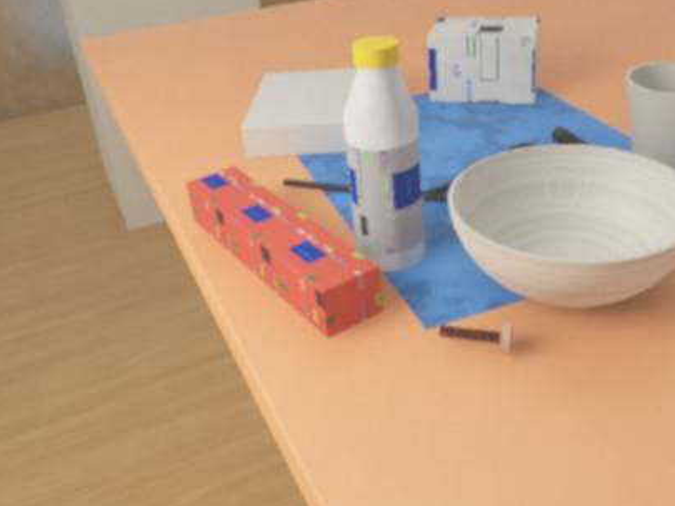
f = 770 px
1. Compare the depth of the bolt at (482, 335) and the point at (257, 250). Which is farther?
The point at (257, 250)
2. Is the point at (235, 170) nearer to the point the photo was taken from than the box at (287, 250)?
No
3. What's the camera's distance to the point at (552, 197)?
57.3 centimeters
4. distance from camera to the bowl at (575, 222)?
56.6 centimeters
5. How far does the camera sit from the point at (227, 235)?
59.3 centimeters
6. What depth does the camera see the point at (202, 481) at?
149.3 centimeters
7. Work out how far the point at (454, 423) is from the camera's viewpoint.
42.4 centimeters
